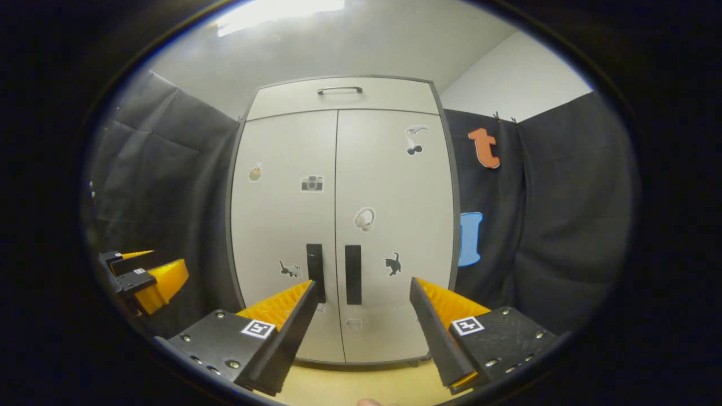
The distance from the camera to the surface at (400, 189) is 36.1 cm.
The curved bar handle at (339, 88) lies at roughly 40.1 cm from the camera.
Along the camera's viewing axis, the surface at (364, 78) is 40.9 cm out.
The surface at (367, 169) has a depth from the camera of 36.6 cm.
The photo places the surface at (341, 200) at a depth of 35.7 cm.
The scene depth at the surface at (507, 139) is 86.9 cm.
